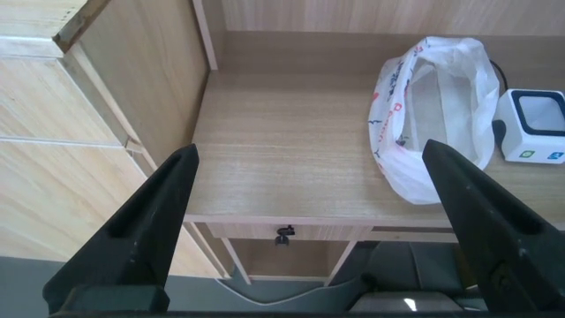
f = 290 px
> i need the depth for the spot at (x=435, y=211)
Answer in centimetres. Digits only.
42.3
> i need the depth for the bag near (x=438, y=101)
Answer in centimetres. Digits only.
53.8
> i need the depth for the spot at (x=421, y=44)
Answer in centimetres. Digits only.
50.2
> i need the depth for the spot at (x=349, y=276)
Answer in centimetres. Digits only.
102.5
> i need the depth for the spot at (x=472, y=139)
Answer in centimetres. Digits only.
44.3
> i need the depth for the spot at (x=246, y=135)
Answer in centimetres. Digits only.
50.0
